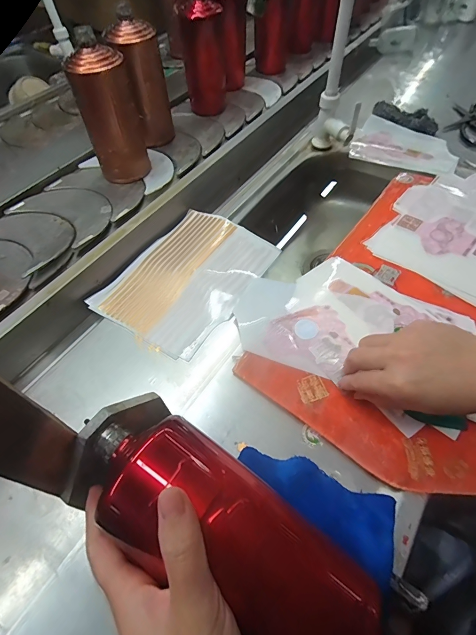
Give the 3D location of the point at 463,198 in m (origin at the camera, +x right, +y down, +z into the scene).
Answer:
(0.352, -0.186, 0.534)

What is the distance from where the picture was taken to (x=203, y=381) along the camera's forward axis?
39.9 cm

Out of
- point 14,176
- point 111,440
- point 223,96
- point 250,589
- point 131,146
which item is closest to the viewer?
point 250,589

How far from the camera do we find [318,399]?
1.201 feet

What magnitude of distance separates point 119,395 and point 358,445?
0.265 m

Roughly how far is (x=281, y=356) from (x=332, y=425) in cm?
9.4

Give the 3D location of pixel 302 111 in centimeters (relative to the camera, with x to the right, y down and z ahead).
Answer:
(15.7, -49.9, 82.7)

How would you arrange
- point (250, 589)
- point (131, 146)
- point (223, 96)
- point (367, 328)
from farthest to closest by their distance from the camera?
point (223, 96) → point (131, 146) → point (367, 328) → point (250, 589)

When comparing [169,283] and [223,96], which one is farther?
[223,96]

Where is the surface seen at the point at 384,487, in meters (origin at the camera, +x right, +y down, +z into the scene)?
(0.138, 0.160, 0.321)

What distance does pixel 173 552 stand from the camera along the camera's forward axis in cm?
17.6

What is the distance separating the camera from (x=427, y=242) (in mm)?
489

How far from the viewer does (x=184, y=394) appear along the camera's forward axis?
0.387 metres

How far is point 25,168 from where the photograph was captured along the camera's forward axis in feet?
2.053

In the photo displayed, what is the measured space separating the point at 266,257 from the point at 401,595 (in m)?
0.402

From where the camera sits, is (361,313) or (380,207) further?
(380,207)

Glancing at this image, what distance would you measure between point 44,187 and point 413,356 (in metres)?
0.612

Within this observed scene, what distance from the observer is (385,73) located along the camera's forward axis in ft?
2.825

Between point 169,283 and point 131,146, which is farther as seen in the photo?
point 131,146

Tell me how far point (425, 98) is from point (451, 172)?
12.77 inches

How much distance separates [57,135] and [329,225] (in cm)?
57.0

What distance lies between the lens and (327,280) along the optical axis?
463 millimetres

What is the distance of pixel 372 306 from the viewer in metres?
0.423
